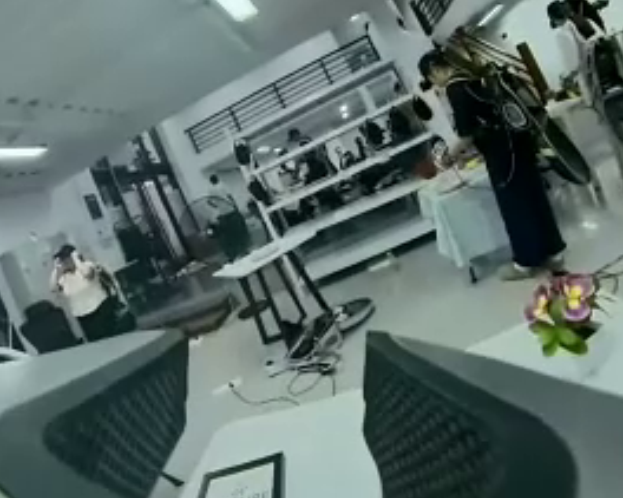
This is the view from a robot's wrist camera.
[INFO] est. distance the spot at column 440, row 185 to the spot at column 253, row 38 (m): 2.77
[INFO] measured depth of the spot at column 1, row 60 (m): 1.80
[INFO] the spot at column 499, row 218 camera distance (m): 2.30
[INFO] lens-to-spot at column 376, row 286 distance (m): 3.29
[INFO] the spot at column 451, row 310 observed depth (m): 2.34
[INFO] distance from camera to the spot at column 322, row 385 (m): 2.21
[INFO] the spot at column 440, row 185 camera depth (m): 2.59
